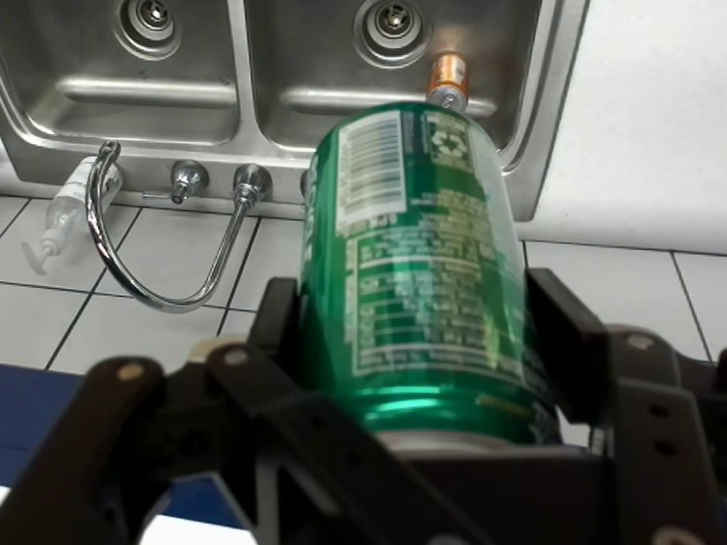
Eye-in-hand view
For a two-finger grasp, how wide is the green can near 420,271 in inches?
2.0 in wide.
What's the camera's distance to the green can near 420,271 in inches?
5.3 in from the camera.
